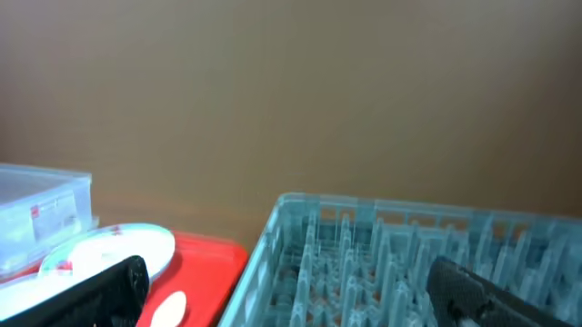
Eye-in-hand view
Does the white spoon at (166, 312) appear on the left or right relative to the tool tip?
My answer: left.

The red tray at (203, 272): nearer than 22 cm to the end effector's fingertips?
Nope.

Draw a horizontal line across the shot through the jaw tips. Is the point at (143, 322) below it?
Yep.

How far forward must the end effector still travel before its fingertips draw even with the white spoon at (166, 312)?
0.18 m.

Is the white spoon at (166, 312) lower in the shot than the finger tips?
Yep.

